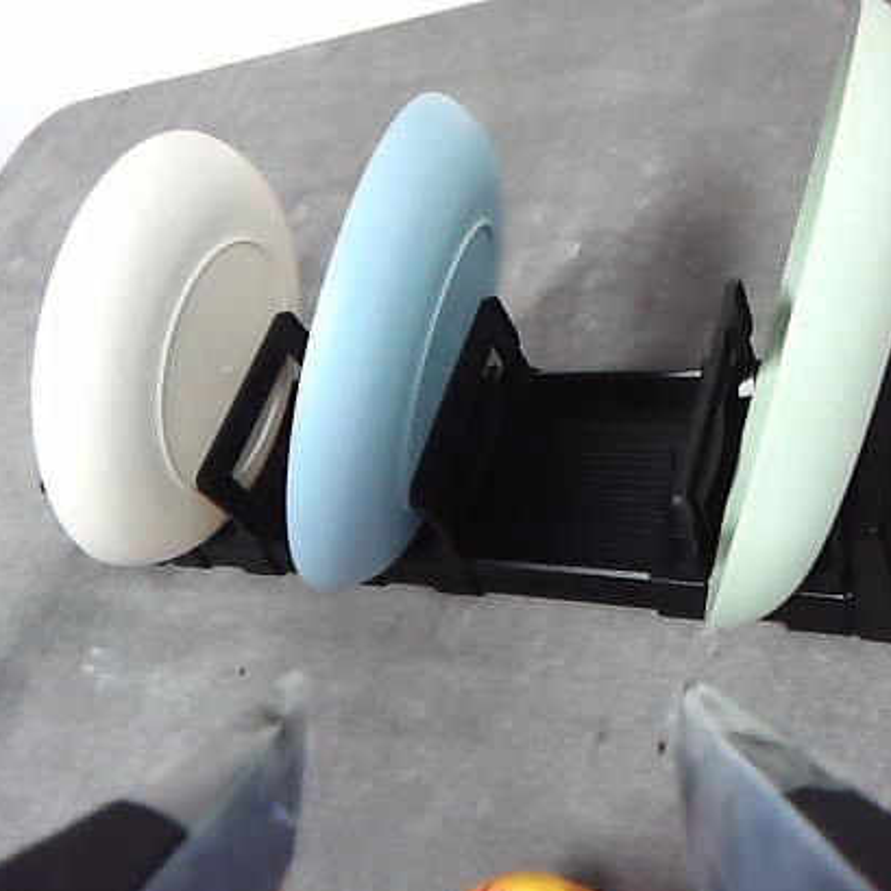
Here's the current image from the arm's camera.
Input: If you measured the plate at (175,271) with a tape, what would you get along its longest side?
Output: 0.183m
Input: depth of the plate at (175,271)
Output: 0.398m
